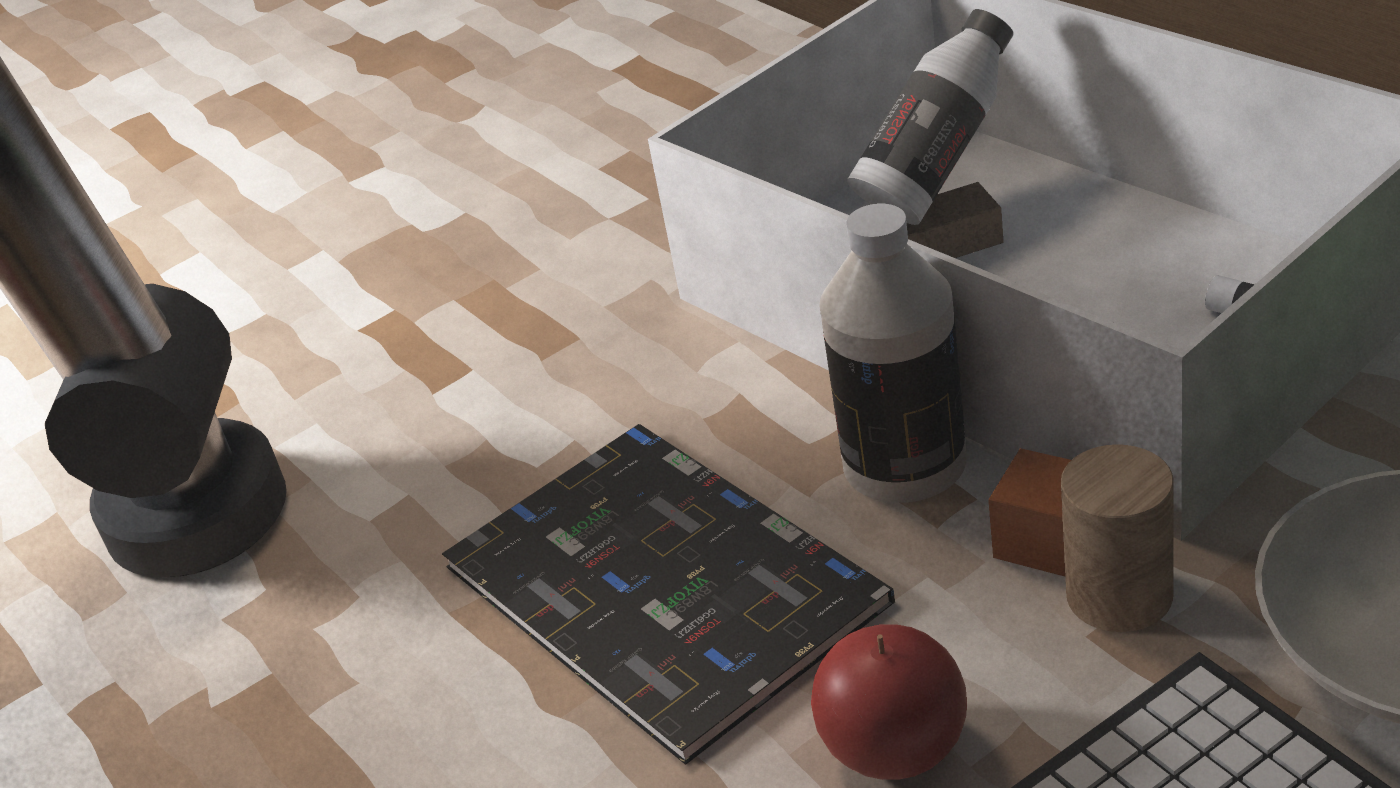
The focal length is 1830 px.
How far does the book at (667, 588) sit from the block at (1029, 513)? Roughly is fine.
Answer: roughly 191mm
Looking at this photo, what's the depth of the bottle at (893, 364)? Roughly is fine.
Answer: roughly 936mm
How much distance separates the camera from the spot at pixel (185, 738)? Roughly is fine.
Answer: roughly 942mm
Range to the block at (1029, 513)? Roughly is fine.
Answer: roughly 916mm
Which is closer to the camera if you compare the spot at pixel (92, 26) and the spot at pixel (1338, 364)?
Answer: the spot at pixel (1338, 364)
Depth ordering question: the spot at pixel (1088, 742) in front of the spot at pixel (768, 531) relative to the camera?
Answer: yes
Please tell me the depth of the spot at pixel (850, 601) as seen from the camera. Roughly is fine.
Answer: roughly 928mm
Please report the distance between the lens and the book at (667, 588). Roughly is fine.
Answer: roughly 956mm
